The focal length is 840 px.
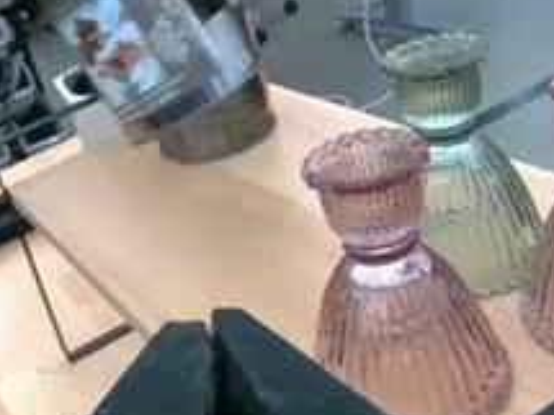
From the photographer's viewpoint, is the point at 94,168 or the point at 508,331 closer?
the point at 508,331

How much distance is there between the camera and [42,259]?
758 mm

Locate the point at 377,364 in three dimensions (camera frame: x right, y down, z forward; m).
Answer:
(0.032, 0.052, 0.291)

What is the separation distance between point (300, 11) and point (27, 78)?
5.506 ft

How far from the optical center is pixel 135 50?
0.37 meters

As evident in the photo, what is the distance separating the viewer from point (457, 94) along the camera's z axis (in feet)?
1.10

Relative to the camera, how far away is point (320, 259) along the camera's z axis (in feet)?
1.30

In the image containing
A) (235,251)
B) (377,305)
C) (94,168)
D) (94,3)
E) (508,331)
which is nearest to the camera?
(377,305)

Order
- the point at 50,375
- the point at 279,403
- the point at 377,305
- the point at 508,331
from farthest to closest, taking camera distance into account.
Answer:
the point at 50,375 → the point at 508,331 → the point at 377,305 → the point at 279,403

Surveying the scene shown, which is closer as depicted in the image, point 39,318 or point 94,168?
point 94,168

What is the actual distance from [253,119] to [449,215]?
19.9 centimetres

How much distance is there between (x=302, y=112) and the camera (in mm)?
544

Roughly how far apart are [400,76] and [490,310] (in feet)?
0.32

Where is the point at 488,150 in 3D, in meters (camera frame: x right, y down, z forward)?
(0.082, -0.023, 0.356)

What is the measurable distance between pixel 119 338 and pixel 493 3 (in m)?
3.04

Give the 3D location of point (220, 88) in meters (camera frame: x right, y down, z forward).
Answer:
(-0.027, -0.054, 0.384)

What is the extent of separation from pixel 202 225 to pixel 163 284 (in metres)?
0.05

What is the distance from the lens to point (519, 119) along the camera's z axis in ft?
8.30

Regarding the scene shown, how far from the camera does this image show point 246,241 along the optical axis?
423 mm

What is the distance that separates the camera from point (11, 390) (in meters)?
0.60

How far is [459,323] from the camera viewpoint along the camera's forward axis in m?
0.29

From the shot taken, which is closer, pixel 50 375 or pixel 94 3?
pixel 94 3

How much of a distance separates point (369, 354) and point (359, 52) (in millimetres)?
2998
